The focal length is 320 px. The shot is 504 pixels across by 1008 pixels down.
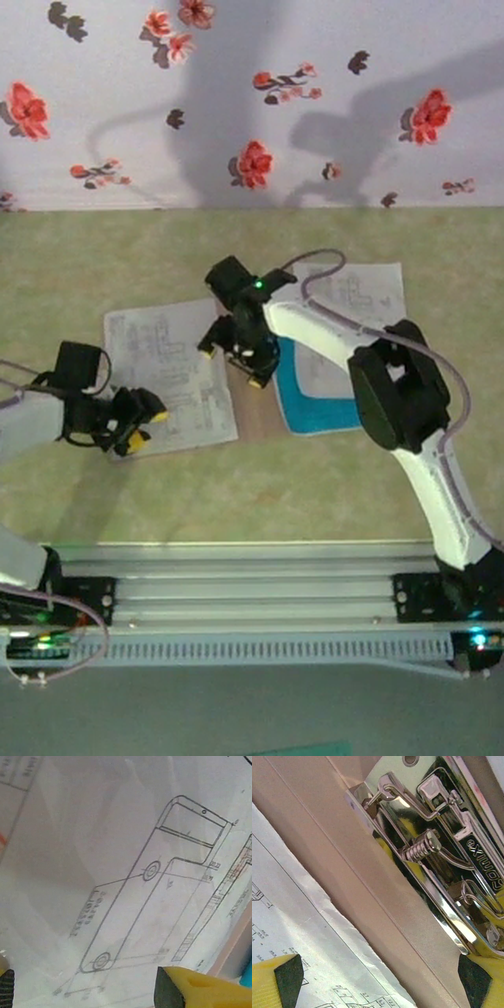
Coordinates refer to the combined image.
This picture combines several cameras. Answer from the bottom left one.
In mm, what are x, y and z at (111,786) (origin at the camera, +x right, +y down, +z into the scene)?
(-4, -24, 80)

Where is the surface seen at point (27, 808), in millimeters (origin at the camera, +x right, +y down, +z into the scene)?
(-21, -16, 66)

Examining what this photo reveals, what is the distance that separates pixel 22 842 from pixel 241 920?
170mm

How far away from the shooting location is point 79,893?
0.09 metres

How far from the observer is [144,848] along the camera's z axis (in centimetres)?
10.3

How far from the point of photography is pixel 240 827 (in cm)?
14.1

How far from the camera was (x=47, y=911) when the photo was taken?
8.6cm

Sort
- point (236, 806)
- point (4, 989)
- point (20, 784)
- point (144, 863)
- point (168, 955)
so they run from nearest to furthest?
point (20, 784) < point (4, 989) < point (144, 863) < point (236, 806) < point (168, 955)

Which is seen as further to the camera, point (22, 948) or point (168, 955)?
point (168, 955)

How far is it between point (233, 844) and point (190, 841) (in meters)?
0.03

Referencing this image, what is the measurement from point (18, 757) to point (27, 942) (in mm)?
50

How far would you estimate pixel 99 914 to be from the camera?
10.3 cm

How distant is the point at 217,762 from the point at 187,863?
3.7 cm

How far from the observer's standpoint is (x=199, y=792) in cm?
10.7

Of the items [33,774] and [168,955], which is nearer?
[33,774]

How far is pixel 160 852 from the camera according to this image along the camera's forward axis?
11.0 cm

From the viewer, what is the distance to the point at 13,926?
0.263 feet
